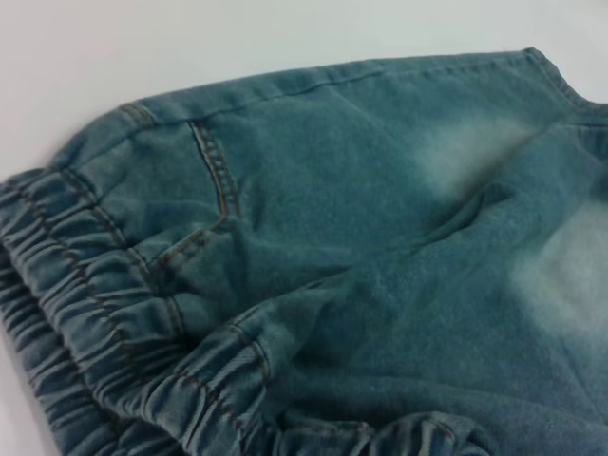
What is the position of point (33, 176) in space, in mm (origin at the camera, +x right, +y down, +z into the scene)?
(-107, -22, 238)

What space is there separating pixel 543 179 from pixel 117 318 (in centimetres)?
27.2

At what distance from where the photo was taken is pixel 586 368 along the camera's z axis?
1.014ft

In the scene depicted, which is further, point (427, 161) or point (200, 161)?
point (427, 161)

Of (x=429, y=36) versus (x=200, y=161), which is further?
(x=429, y=36)

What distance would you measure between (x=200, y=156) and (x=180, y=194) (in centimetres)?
2.8

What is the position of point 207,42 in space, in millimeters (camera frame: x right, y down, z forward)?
(-55, -115, 356)

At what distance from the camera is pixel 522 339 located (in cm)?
30.0

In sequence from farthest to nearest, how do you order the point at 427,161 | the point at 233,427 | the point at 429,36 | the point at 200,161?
1. the point at 429,36
2. the point at 427,161
3. the point at 200,161
4. the point at 233,427

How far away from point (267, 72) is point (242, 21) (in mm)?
56

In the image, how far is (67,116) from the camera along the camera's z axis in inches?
11.07

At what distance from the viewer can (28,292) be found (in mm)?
214

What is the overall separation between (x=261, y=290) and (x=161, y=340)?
0.187 feet

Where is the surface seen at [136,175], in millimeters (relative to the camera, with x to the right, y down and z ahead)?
(-72, -25, 261)

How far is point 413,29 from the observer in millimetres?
470

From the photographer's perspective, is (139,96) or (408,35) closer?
(139,96)

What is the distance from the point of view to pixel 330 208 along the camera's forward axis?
0.307 meters

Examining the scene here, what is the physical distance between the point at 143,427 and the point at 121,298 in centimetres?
4.7

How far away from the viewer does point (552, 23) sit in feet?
1.948

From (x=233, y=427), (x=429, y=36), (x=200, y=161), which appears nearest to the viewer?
(x=233, y=427)

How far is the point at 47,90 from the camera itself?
286 millimetres

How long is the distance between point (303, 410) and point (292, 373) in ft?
0.051

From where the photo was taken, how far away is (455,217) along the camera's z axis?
1.113 feet
